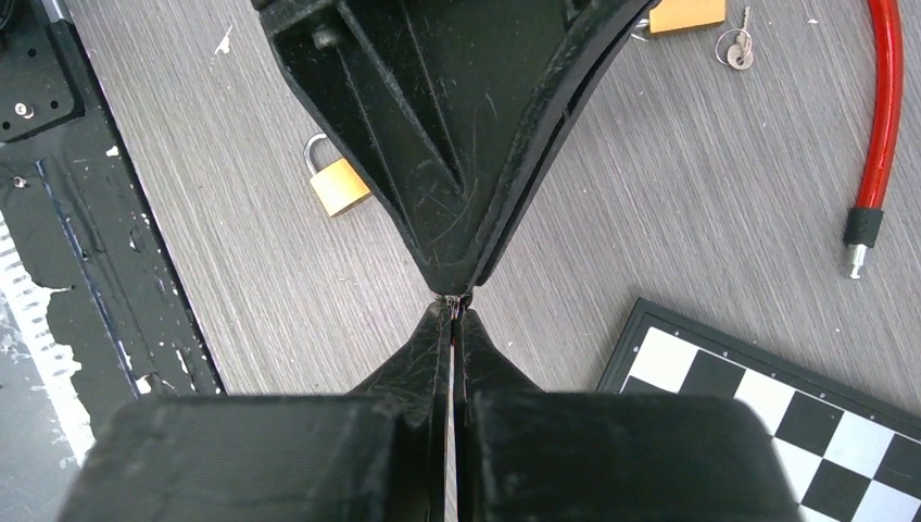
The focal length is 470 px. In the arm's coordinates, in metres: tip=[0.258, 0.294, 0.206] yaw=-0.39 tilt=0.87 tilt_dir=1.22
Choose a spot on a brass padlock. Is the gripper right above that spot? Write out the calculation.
Brass padlock: at (340, 189)
Going straight down, the gripper lands at: (469, 283)
Error right in the picture ≈ -0.089 m
Error up in the picture ≈ 0.065 m
Picture right, in the arm's axes = (cos(yaw), sin(yaw)) = (cos(-0.39), sin(-0.39)) = (0.925, -0.380)
Picture up, in the arm's axes = (-sin(yaw), cos(yaw)) = (0.380, 0.925)
Move = error right * picture right + error up * picture up = -0.089 * (0.925, -0.380) + 0.065 * (0.380, 0.925) = (-0.058, 0.094) m
Target = tip + move = (0.258, 0.294) + (-0.058, 0.094) = (0.200, 0.388) m
Distance to move = sqrt((-0.058)^2 + 0.094^2) = 0.110 m
Lined up (within 0.02 m)? 0.110 >= 0.02, so no
